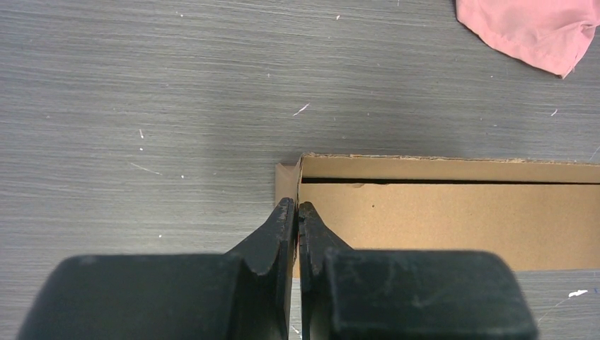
Give me the range from the camera to the box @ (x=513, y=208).
[A] 7.7in [B] 4.4in
A
Left or right of the gripper: the box?
[A] right [B] left
A
